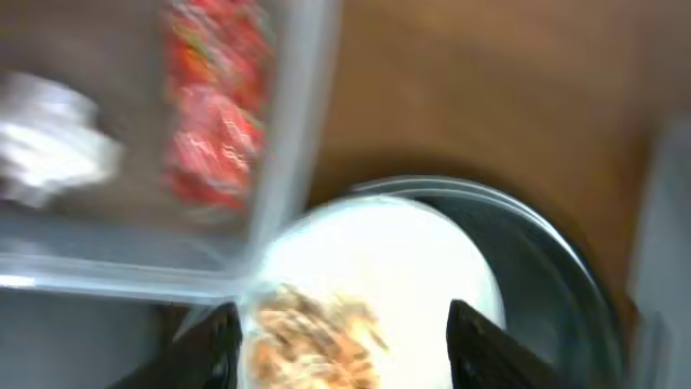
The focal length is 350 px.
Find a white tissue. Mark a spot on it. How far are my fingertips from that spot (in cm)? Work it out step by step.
Where the fingertips would meet: at (342, 319), depth ≈ 9.5 cm
White tissue: at (54, 142), depth ≈ 20.9 cm
Ahead = object depth − fingertip depth = 20.9 − 9.5 = 11.4 cm
Right of the fingertips ≈ -17.5 cm
Down from the fingertips ≈ -6.6 cm
Distance = √(ahead² + right² + down²) = √(11.4² + (-17.5)² + (-6.6)²) = 21.9 cm
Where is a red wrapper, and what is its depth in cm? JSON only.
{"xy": [217, 120], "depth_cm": 23.0}
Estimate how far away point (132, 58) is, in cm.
21.8
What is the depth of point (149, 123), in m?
0.221
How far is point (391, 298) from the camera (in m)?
0.238
